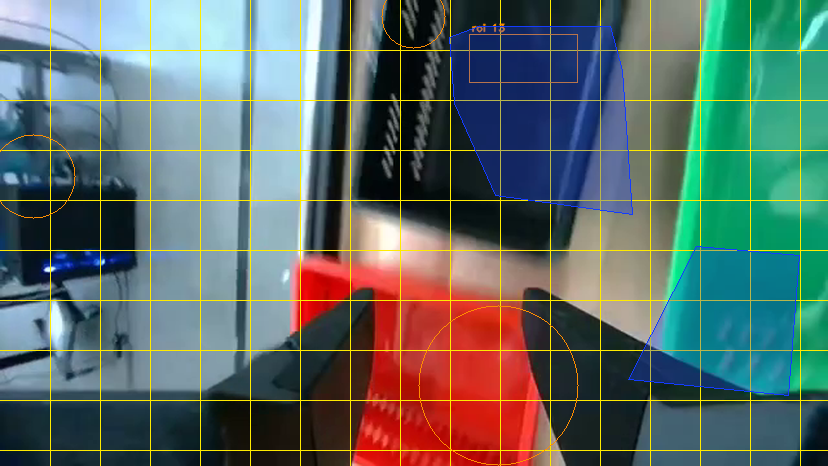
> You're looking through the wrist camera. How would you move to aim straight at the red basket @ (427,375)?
Slide 0.003 meters left and 0.139 meters down.
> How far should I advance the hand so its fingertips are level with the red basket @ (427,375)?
The red basket @ (427,375): 0.149 meters.
